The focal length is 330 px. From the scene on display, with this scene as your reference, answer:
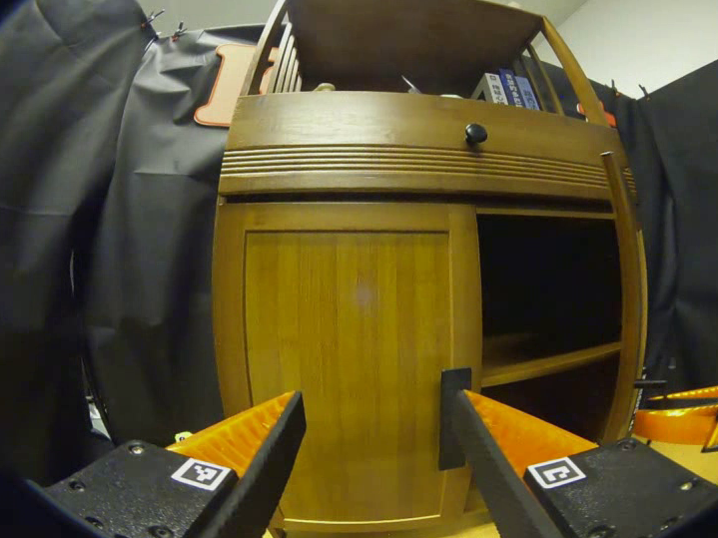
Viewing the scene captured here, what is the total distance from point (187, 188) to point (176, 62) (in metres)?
0.477

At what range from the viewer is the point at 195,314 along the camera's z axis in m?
0.609

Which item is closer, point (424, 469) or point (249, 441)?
point (249, 441)

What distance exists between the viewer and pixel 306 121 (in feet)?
1.003

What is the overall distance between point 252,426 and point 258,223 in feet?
0.731

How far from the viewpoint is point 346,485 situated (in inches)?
10.63

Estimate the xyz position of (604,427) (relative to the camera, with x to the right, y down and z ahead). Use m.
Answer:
(0.400, 0.314, 0.349)

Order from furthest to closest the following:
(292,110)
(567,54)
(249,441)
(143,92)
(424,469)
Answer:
1. (143,92)
2. (567,54)
3. (292,110)
4. (424,469)
5. (249,441)

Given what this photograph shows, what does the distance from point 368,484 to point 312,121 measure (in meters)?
0.450

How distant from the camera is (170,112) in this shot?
594 mm

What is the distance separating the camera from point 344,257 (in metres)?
0.291

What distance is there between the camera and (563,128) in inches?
12.57

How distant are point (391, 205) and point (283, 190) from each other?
0.348 ft

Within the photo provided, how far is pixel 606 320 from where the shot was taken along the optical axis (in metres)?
0.380

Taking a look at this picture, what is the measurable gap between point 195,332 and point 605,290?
0.770 metres

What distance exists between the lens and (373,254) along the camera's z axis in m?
0.292

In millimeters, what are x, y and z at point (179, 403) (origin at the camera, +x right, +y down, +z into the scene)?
(-409, 350, 580)

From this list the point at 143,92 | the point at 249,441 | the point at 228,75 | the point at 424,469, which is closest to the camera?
the point at 249,441

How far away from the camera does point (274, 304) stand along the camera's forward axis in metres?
0.284

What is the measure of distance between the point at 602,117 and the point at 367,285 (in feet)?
1.571

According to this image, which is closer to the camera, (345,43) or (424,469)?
(424,469)

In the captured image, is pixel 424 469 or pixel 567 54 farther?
pixel 567 54

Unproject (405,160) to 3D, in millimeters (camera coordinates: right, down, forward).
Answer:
(46, -123, 299)
